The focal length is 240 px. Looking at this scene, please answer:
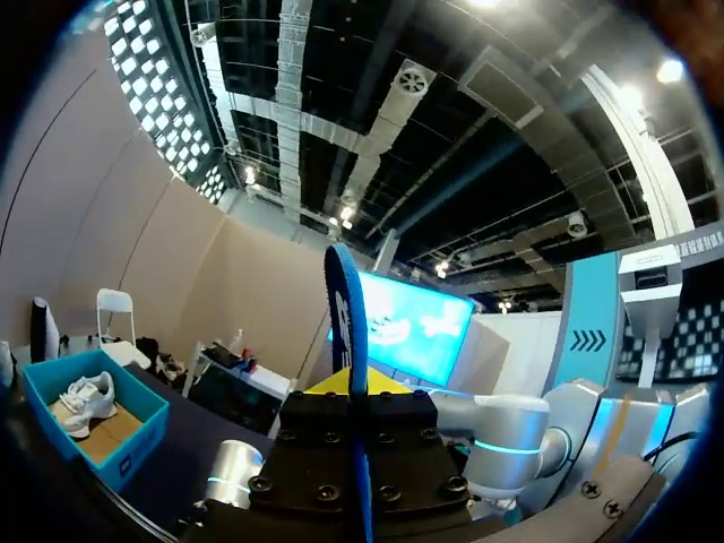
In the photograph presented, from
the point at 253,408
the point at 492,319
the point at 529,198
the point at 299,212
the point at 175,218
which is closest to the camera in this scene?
the point at 253,408

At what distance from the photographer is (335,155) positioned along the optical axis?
6.303 metres

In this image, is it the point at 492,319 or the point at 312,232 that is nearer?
the point at 492,319

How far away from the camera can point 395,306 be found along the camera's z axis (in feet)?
5.985

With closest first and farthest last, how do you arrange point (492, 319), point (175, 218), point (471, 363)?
point (175, 218) < point (471, 363) < point (492, 319)

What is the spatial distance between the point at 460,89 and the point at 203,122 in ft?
24.642

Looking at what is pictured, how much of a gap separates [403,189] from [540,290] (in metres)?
6.410

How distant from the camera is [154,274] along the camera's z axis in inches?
67.27

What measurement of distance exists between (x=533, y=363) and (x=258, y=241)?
3.404 metres

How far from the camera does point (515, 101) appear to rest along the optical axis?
10.247 feet

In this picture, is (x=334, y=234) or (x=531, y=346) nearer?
(x=531, y=346)

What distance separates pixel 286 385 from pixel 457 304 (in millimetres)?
1425

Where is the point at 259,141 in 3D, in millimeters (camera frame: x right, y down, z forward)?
(-3223, -4359, 6336)

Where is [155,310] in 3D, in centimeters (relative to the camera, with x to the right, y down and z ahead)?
(-208.7, 34.0, 176.6)

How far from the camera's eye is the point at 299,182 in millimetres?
7214

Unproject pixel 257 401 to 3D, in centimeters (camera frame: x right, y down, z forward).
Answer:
(-74.1, 89.6, 145.3)

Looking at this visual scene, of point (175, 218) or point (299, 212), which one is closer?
point (175, 218)

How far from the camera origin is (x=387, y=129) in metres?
4.719

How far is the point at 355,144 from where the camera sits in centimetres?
532.9

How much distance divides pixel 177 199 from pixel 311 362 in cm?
207.1

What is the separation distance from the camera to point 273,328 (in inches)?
83.08

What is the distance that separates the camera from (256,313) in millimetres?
2126

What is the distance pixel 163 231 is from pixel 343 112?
16.083ft
